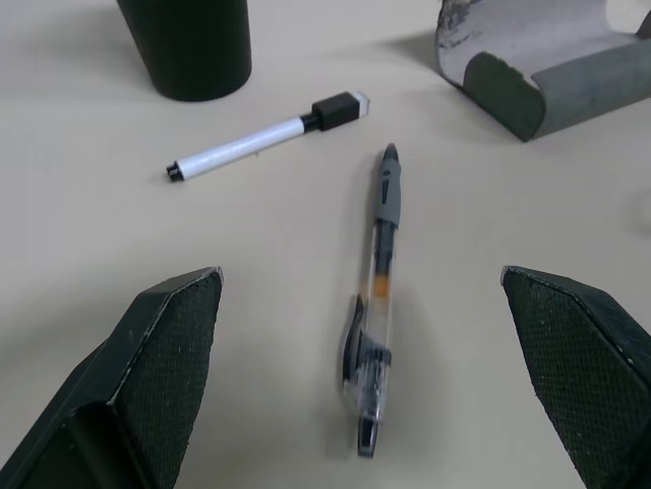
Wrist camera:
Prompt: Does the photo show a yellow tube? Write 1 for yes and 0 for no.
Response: 0

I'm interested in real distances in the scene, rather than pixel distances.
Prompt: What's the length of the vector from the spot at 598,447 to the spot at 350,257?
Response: Best guess: 4.3in.

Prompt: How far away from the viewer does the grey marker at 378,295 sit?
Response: 5.9in from the camera.

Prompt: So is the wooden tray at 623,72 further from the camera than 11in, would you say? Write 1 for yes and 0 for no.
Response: This photo doesn't show any wooden tray.

